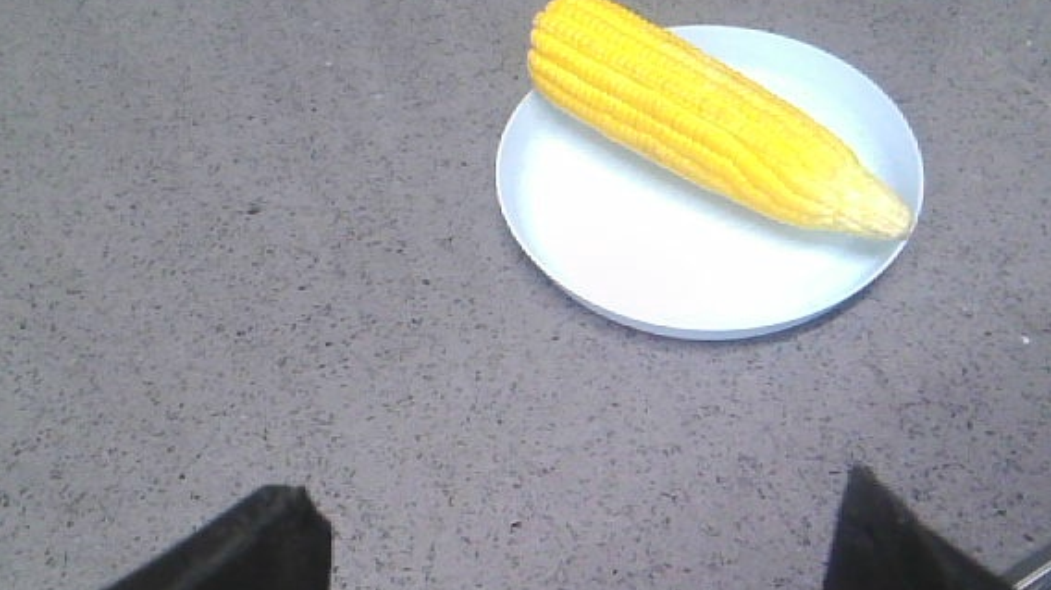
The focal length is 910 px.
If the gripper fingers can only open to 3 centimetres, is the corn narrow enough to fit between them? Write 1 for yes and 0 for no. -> 0
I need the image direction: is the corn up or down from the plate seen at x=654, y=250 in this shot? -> up
